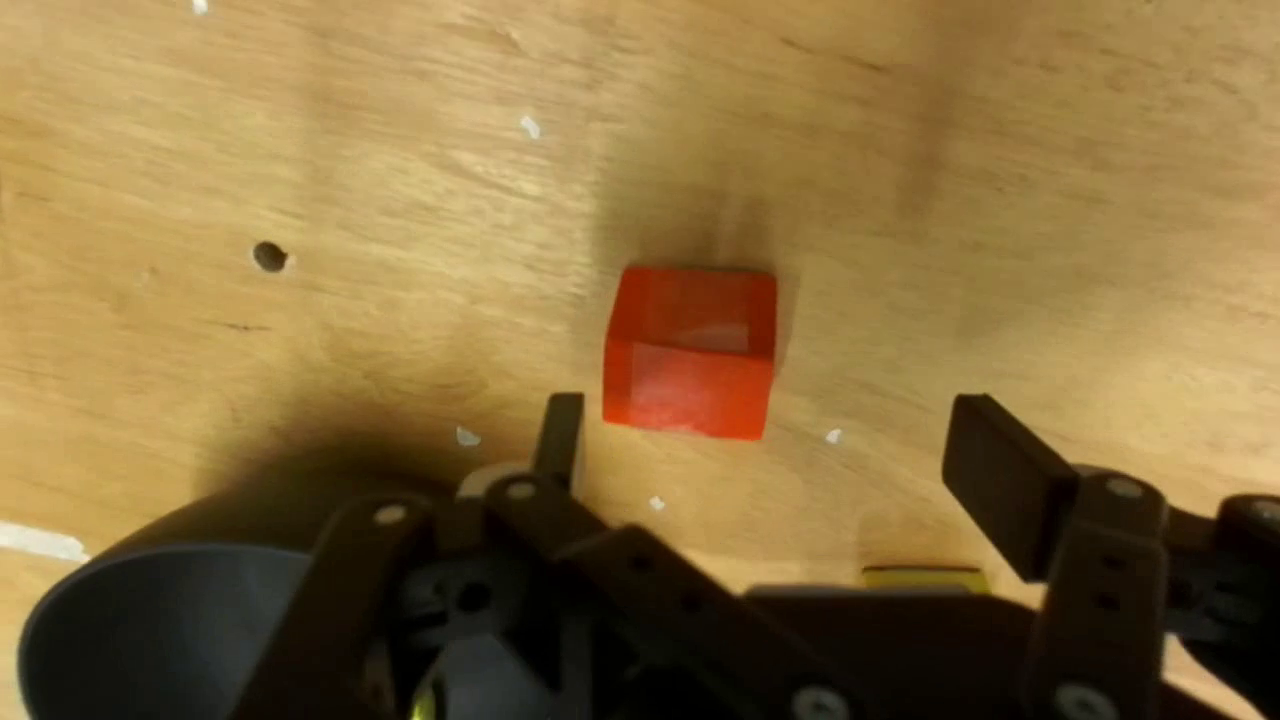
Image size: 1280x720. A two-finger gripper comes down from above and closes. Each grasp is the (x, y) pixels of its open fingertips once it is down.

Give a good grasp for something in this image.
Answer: [[645, 176], [756, 458]]

